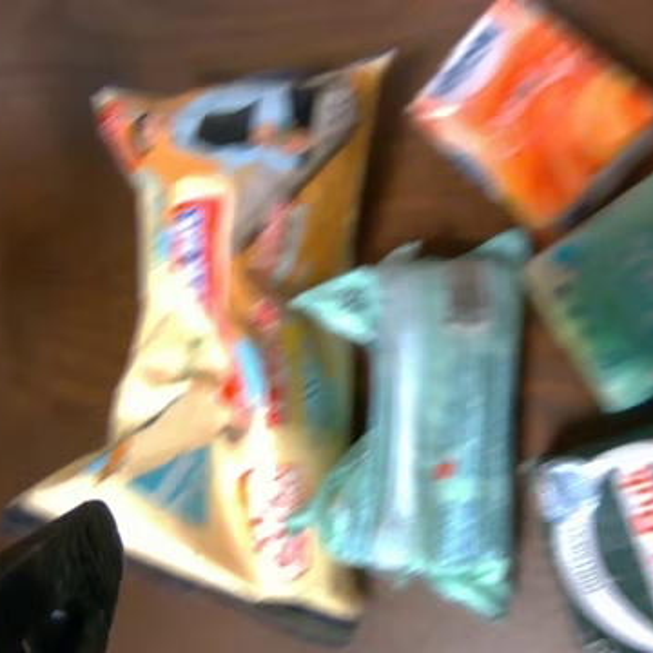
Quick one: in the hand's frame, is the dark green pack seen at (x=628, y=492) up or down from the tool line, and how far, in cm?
Down: 3.8 cm
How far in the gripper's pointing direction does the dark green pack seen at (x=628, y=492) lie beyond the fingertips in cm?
Roughly 5.7 cm
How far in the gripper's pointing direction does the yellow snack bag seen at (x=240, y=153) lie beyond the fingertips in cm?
Roughly 13.2 cm
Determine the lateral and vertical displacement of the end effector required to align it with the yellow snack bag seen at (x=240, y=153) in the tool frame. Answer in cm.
Left: 5.5 cm, up: 4.1 cm
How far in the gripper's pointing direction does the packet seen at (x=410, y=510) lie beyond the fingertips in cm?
Roughly 6.5 cm
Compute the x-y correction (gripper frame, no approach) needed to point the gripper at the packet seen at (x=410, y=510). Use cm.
Right: 0.2 cm, down: 5.2 cm
